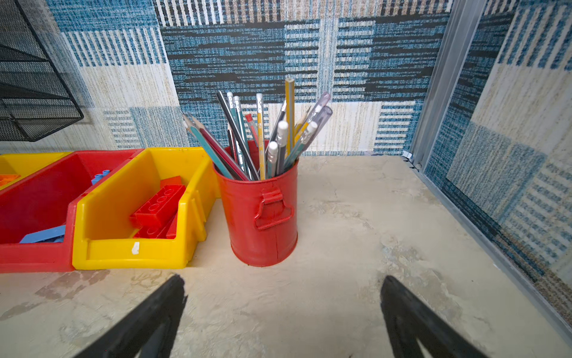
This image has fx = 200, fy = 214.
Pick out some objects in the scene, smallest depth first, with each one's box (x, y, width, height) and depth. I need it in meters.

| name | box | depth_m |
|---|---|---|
| pen | [302, 106, 30, 46] | 0.171 |
| pen | [275, 121, 14, 55] | 0.177 |
| pen | [267, 141, 12, 38] | 0.177 |
| pen | [284, 121, 34, 49] | 0.178 |
| red plastic bin | [215, 141, 83, 126] | 0.202 |
| pen | [190, 115, 60, 66] | 0.212 |
| pen | [234, 96, 20, 83] | 0.221 |
| pen | [216, 90, 43, 90] | 0.223 |
| yellow plastic bin | [72, 148, 148, 122] | 0.239 |
| red toy brick | [130, 185, 56, 43] | 0.250 |

